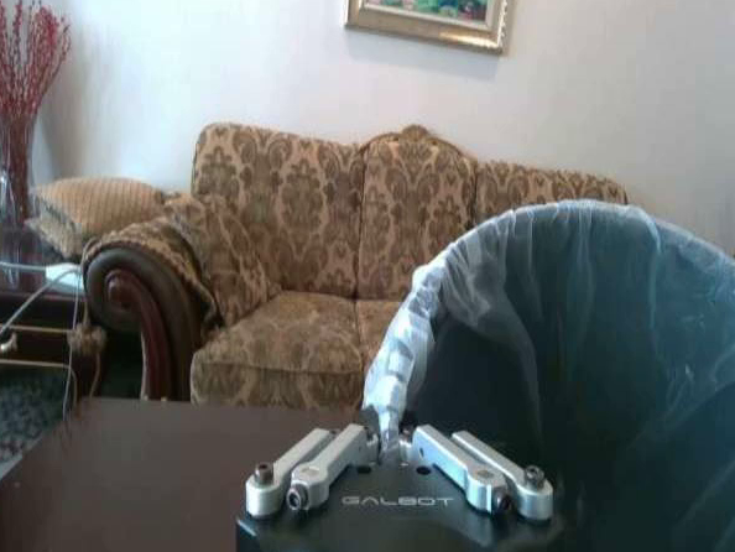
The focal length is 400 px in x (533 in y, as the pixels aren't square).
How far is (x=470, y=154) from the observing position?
2176 mm

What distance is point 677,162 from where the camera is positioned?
7.520ft

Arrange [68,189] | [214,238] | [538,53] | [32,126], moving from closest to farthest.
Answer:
1. [214,238]
2. [68,189]
3. [32,126]
4. [538,53]

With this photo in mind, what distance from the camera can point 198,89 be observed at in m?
2.002

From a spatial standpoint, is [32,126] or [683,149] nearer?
[32,126]

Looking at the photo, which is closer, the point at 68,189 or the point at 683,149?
the point at 68,189

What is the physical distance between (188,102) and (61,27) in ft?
2.030

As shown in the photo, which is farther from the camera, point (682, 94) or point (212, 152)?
point (682, 94)

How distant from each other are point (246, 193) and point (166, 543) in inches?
53.58

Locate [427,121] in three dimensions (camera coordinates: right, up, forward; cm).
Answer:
(31.9, 60.9, 213.3)

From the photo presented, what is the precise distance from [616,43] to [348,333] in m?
1.919

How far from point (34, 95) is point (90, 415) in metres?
1.646

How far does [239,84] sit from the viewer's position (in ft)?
6.616

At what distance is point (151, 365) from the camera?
1.236m

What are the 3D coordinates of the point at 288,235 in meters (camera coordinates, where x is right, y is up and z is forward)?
(-0.344, 0.134, 1.785)

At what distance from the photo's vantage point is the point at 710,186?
233.2 centimetres

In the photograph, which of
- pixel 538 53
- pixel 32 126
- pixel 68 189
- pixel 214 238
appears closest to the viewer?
pixel 214 238

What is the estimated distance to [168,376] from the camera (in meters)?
1.248

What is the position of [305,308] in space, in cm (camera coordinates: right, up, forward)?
(-23.9, -9.4, 155.6)

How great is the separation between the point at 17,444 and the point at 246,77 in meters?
1.487

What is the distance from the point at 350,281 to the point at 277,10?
107.3cm

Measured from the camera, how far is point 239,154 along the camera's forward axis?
177.0 centimetres

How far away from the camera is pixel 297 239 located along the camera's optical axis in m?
1.789
